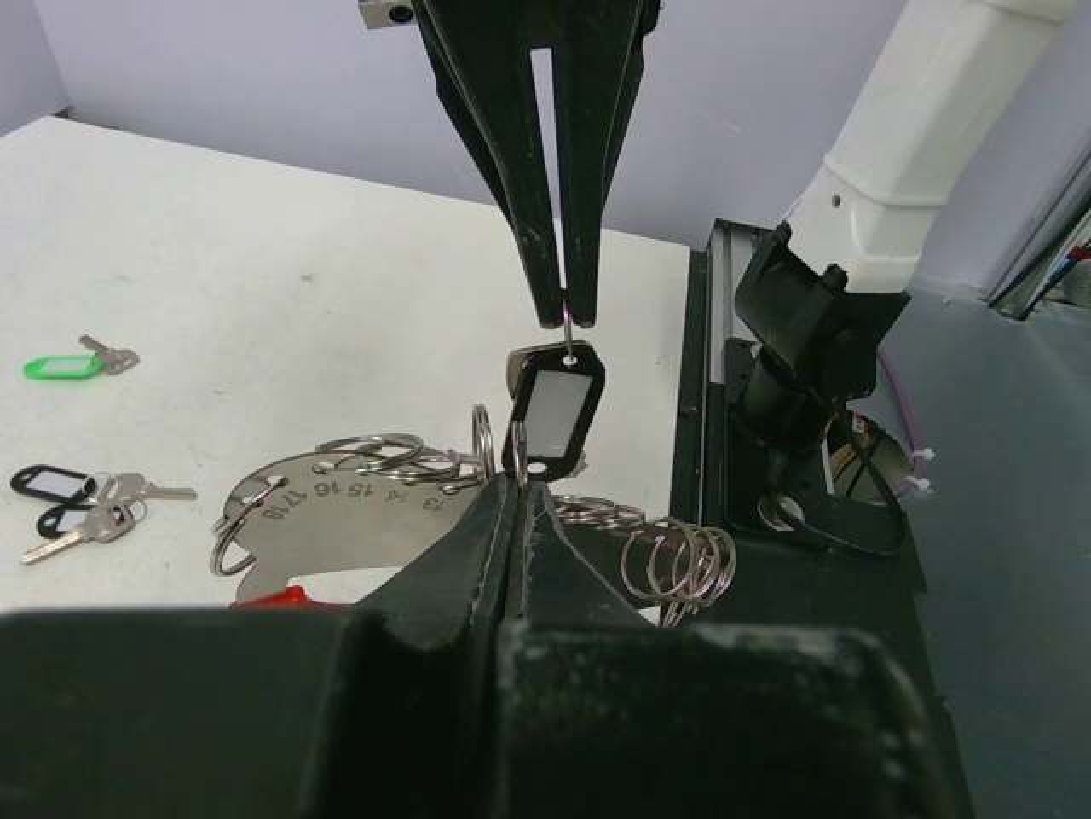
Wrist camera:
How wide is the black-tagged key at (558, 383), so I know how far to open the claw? About 2.2 cm.
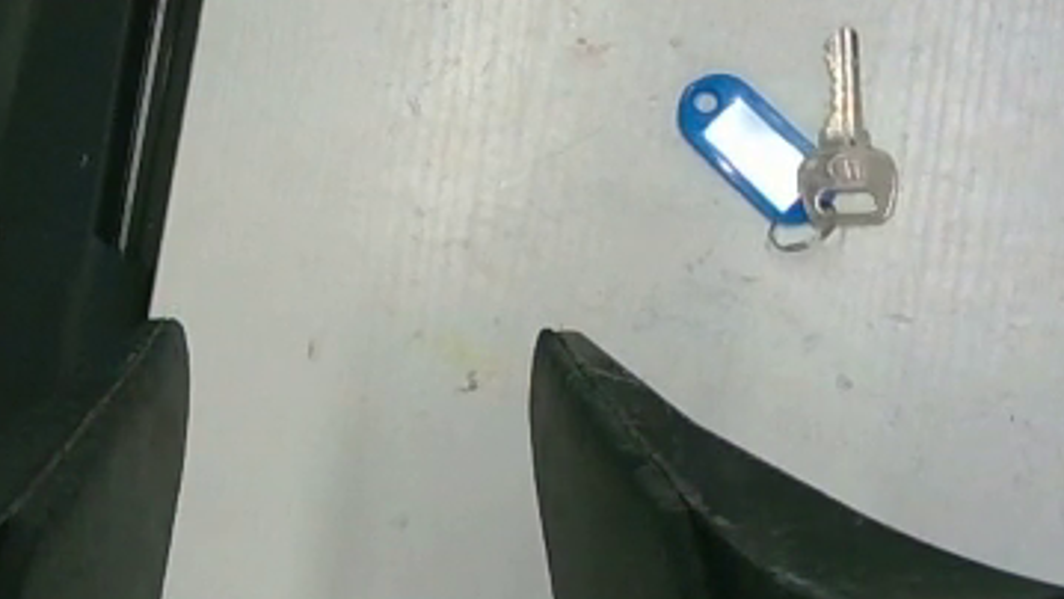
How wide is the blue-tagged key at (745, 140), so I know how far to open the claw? About 2.1 cm.
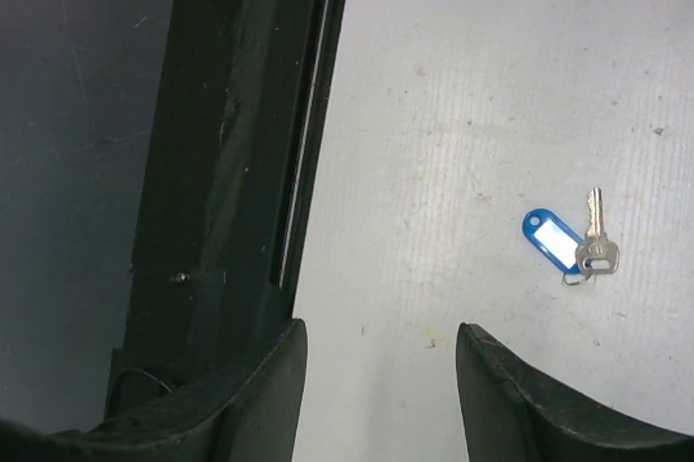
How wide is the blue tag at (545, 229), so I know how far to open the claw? About 2.2 cm.
